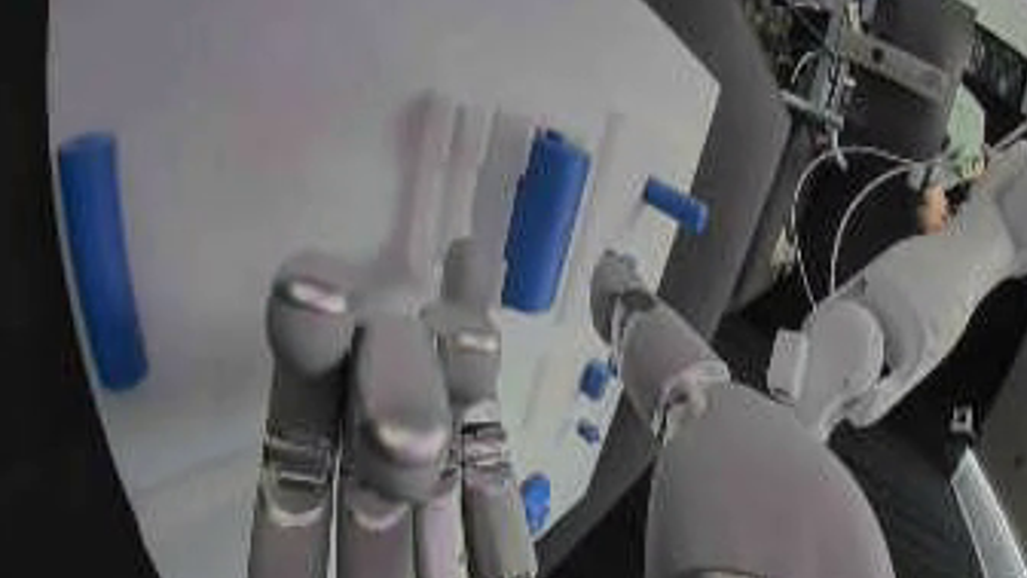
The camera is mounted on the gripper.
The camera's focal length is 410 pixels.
Does the thick blue cylinder located at [548, 203] fit in 1 cm of space side to side?
no
distance from camera to the thick blue cylinder located at [548, 203]?
16 cm.
